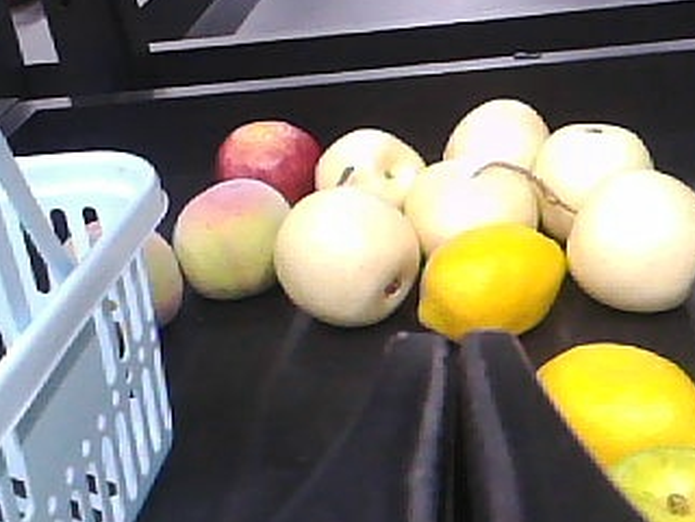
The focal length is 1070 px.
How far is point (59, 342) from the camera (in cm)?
39.2
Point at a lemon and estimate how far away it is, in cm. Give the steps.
Location: (489, 277)
Opposite edges: (421, 287), (566, 272)
Span in the image = √((566 − 421)² + (287 − 272)²) = 146 px
Real span ≈ 8.3 cm
Depth = focal length × real span / span in the image = 1070 × 8.3 / 146 = 60.8 cm
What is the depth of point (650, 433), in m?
0.454
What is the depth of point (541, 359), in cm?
58.8
